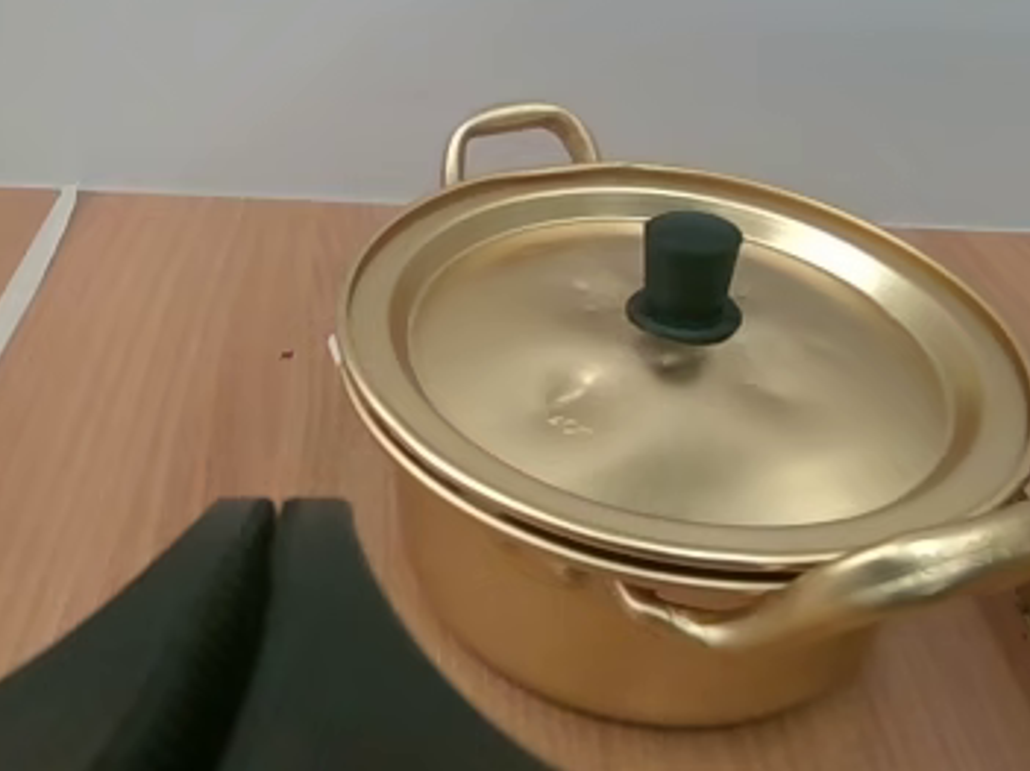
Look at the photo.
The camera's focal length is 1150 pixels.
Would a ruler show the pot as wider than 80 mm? Yep.
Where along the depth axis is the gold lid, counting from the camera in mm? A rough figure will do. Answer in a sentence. From the lens, the gold lid is about 261 mm away.
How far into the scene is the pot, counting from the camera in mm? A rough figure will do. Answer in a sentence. From the lens, the pot is about 253 mm away.
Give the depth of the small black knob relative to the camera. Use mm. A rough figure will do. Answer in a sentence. The small black knob appears at a camera distance of 267 mm.
